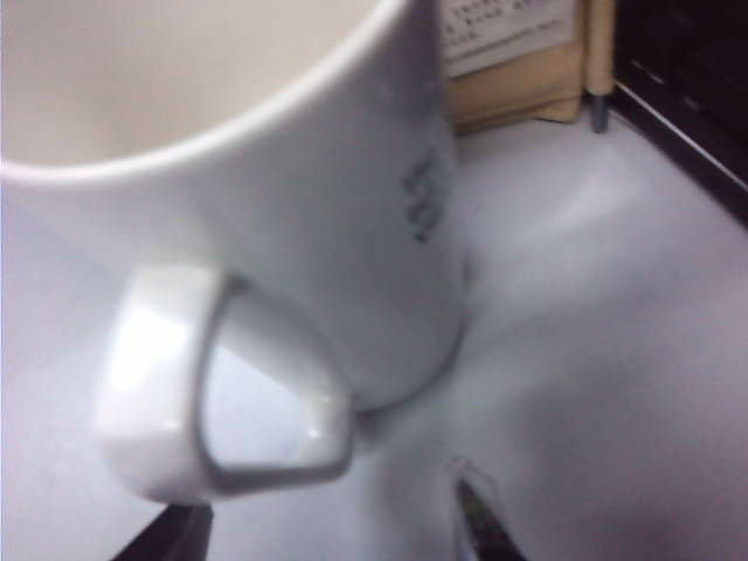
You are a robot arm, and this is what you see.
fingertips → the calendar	6.1 inches
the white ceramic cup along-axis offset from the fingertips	0.3 inches
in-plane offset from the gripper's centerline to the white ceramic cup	0.2 inches to the left, then 1.8 inches up
